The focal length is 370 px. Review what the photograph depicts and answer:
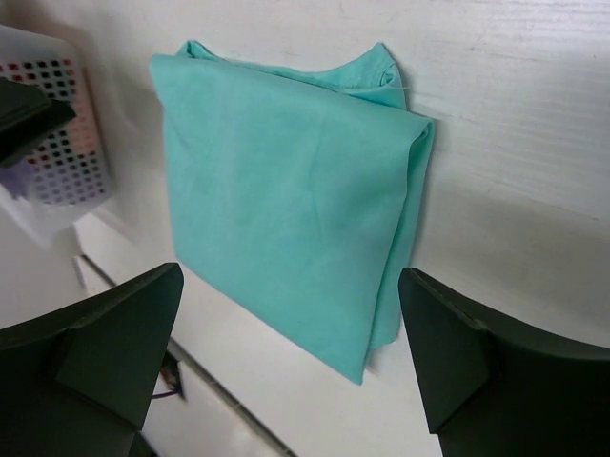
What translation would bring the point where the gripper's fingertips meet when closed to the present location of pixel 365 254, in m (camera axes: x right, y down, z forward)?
(0.044, -0.004, 0.087)

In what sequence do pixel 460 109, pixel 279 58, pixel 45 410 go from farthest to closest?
pixel 279 58 → pixel 460 109 → pixel 45 410

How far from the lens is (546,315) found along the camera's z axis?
186mm

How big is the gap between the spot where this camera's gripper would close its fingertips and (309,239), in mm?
118

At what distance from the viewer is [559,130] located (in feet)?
0.511

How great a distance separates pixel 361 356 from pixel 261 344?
0.155m

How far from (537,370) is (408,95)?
0.163m

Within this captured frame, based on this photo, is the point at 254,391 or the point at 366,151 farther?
the point at 254,391

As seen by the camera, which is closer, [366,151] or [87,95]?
[366,151]

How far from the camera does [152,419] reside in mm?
890

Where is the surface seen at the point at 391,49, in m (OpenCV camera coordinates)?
(0.044, -0.095, 0.191)

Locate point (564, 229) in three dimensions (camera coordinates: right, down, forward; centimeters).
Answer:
(11.7, -0.2, 16.7)

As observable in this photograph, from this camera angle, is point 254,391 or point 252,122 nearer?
point 252,122

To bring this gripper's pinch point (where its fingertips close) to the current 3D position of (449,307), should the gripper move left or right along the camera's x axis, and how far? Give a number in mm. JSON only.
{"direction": "right", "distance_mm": 44}

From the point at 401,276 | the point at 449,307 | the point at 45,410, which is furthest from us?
the point at 401,276

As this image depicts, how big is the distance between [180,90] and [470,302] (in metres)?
0.278

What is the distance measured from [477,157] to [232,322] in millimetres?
328

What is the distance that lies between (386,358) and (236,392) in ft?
0.951

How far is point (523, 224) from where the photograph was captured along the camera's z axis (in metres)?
0.177

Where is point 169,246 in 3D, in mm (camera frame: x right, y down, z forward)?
(-169, 15, 463)

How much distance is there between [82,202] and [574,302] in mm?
519

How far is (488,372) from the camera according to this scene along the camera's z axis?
0.077 metres

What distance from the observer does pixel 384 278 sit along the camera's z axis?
0.238m

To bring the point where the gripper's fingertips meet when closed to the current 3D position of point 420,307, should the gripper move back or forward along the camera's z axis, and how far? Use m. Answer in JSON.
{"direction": "back", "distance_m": 0.029}

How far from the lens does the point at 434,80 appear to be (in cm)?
18.2

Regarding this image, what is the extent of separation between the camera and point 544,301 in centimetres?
18.4

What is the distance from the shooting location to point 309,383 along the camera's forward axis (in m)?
0.362
